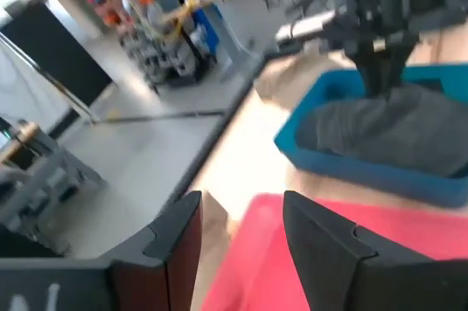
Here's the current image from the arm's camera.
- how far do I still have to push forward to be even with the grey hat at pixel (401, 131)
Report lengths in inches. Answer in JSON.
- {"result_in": 8.8}
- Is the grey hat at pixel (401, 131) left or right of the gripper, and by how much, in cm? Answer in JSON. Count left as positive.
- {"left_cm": -20.2}
